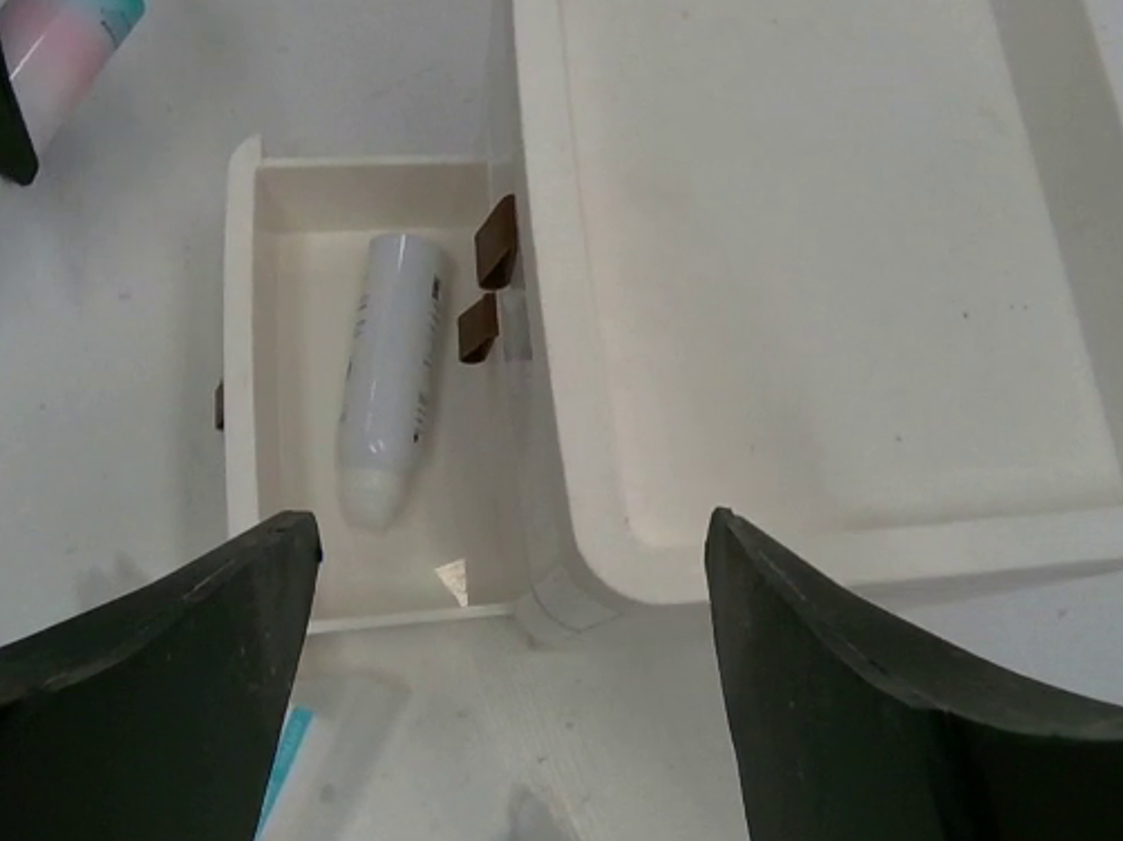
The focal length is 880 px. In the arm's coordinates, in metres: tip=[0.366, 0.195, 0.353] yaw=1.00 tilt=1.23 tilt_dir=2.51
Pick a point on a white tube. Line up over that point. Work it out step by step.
White tube: at (397, 325)
Where the gripper would land: (436, 678)
Error right in the picture ≈ -0.031 m
Error up in the picture ≈ 0.176 m
Picture right, in the arm's axes = (cos(yaw), sin(yaw)) = (cos(1.00), sin(1.00)) = (0.540, 0.841)
Picture up, in the arm's axes = (-sin(yaw), cos(yaw)) = (-0.841, 0.540)
Move = error right × picture right + error up × picture up = -0.031 × (0.540, 0.841) + 0.176 × (-0.841, 0.540) = (-0.165, 0.069) m
Target = tip + move = (0.366, 0.195) + (-0.165, 0.069) = (0.201, 0.264) m
Length of the move = √((-0.165)² + 0.069²) = 0.179 m
Already lined up (within 0.02 m)? 0.179 ≥ 0.02, so no
